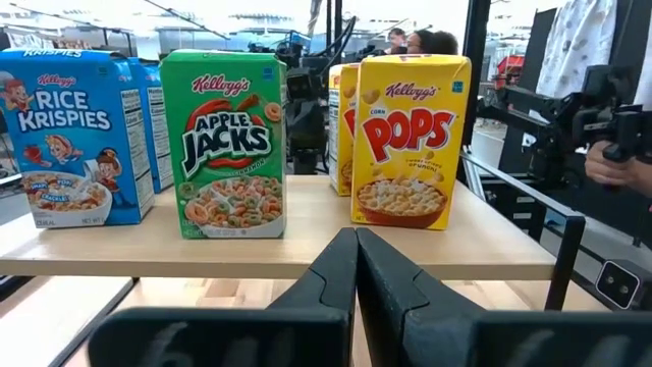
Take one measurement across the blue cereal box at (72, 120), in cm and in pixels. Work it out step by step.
Physical size ≈ 12.3 cm
Edge pixels: (62, 50), (87, 225)
Size in pixels = √((87 − 62)² + (225 − 50)²) = 177 px
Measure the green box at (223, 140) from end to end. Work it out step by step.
Physical size ≈ 12.5 cm
Edge pixels: (223, 52), (223, 237)
Size in pixels = 237 − 52 = 185 px
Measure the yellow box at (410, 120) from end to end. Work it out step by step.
Physical size ≈ 12.6 cm
Edge pixels: (403, 226), (415, 55)
Size in pixels = √((415 − 403)² + (226 − 55)²) = 171 px
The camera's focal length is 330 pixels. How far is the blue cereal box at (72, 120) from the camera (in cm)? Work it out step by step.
Depth = focal length × physical size ÷ size in pixels = 330 × 12.3 ÷ 177 = 22.9 cm
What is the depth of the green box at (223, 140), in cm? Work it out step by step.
Depth = focal length × physical size ÷ size in pixels = 330 × 12.5 ÷ 185 = 22.3 cm
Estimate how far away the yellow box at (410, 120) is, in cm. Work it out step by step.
Depth = focal length × physical size ÷ size in pixels = 330 × 12.6 ÷ 171 = 24.3 cm
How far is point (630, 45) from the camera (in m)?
2.218
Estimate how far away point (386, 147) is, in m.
0.242
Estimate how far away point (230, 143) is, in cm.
22.0
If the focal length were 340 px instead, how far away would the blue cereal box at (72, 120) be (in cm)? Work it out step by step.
Depth = focal length × physical size ÷ size in pixels = 340 × 12.3 ÷ 177 = 23.6 cm
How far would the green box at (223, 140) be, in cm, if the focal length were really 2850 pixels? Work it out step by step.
Depth = focal length × physical size ÷ size in pixels = 2850 × 12.5 ÷ 185 = 192.6 cm
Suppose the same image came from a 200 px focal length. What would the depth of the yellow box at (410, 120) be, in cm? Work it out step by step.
Depth = focal length × physical size ÷ size in pixels = 200 × 12.6 ÷ 171 = 14.7 cm
